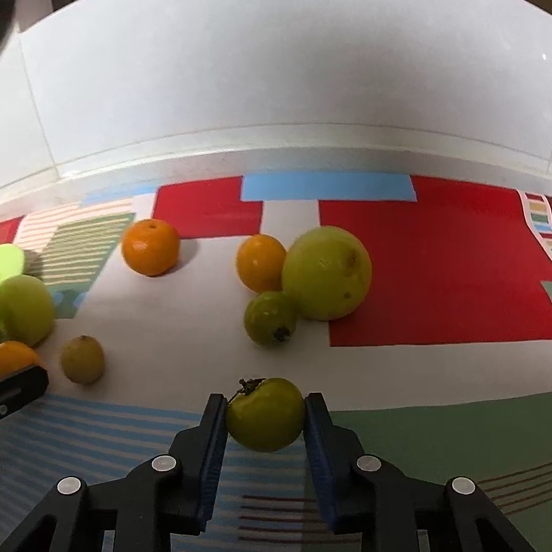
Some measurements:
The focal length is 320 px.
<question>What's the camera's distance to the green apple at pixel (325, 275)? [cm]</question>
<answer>around 15.0 cm</answer>
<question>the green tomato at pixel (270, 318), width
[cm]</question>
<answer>around 2.6 cm</answer>
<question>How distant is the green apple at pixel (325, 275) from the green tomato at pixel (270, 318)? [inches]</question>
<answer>around 1.3 in</answer>
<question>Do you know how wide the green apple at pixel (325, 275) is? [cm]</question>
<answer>around 4.4 cm</answer>
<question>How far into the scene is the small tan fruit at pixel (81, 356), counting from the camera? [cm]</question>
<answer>around 15.0 cm</answer>
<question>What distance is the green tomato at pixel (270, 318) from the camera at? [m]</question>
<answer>around 0.156 m</answer>
